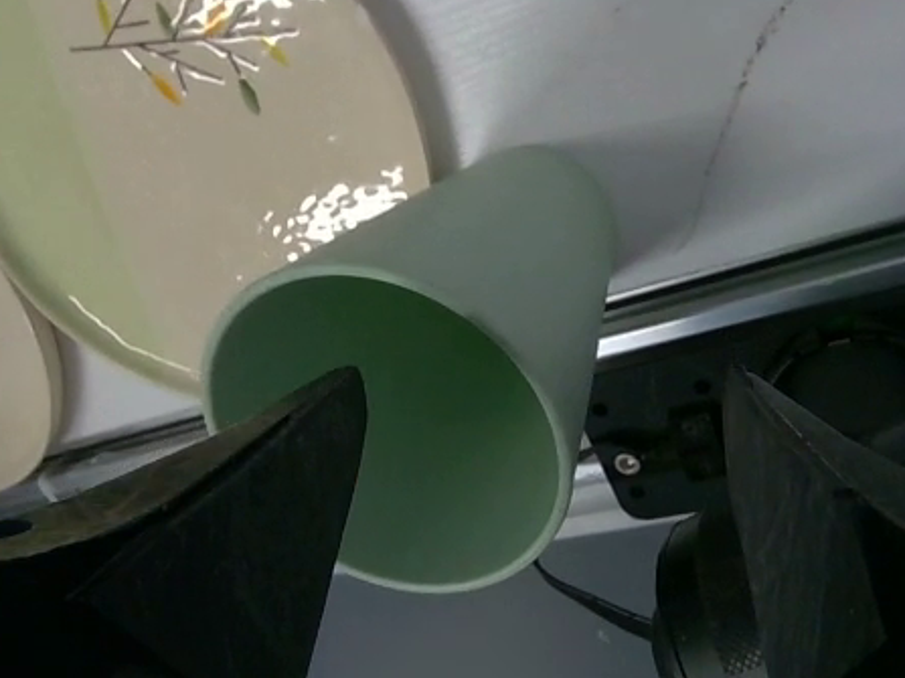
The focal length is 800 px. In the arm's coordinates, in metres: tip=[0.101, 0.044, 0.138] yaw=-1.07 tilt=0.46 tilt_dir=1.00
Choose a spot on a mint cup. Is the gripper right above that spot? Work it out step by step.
Mint cup: pixel (460, 298)
Where the gripper would land: (548, 371)
Error right in the image ≈ -0.016 m
Error up in the image ≈ 0.016 m
Image right, in the arm's axes = (cos(yaw), sin(yaw)) = (cos(-1.07), sin(-1.07)) = (0.480, -0.877)
Image up, in the arm's axes = (-sin(yaw), cos(yaw)) = (0.877, 0.480)
Move = error right * image right + error up * image up = -0.016 * (0.480, -0.877) + 0.016 * (0.877, 0.480) = (0.006, 0.022) m
New position = tip + move = (0.101, 0.044) + (0.006, 0.022) = (0.107, 0.066) m
Length of the move = sqrt(0.006^2 + 0.022^2) = 0.023 m
Lined up (within 0.02 m)? 0.023 >= 0.02, so no
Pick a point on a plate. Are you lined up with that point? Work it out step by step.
Plate: pixel (173, 106)
Where the gripper would land: (548, 371)
Error right in the image ≈ -0.171 m
Error up in the image ≈ 0.015 m
Image right, in the arm's axes = (cos(yaw), sin(yaw)) = (cos(-1.07), sin(-1.07)) = (0.480, -0.877)
Image up, in the arm's axes = (-sin(yaw), cos(yaw)) = (0.877, 0.480)
Move = error right * image right + error up * image up = -0.171 * (0.480, -0.877) + 0.015 * (0.877, 0.480) = (-0.069, 0.157) m
New position = tip + move = (0.101, 0.044) + (-0.069, 0.157) = (0.032, 0.201) m
Length of the move = sqrt((-0.069)^2 + 0.157^2) = 0.171 m
Lined up (within 0.02 m)? 0.171 >= 0.02, so no
